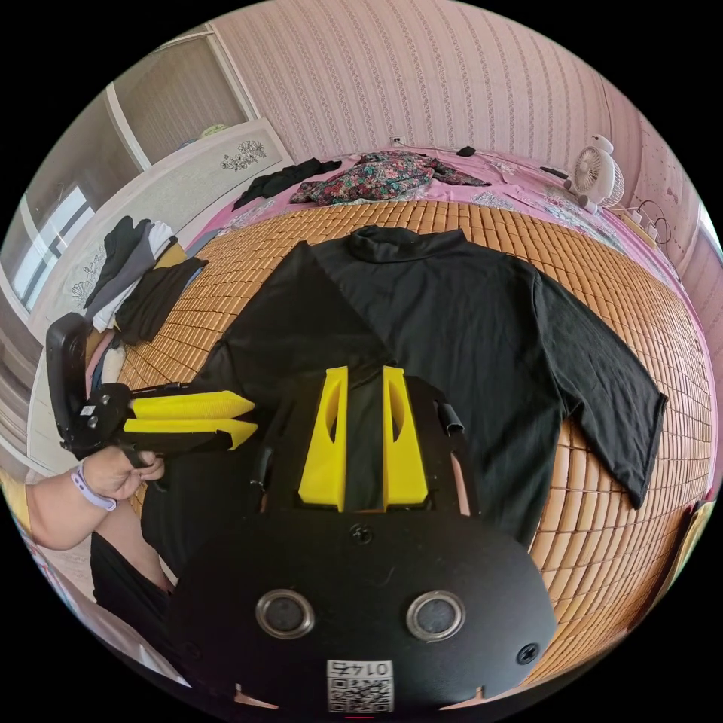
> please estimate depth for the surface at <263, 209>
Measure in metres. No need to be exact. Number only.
0.75
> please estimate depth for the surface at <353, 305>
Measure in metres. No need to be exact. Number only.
0.30
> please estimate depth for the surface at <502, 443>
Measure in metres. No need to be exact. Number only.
0.17
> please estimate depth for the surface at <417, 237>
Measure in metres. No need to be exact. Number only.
0.33
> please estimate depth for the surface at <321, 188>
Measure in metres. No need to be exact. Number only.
0.51
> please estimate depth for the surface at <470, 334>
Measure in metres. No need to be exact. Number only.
0.24
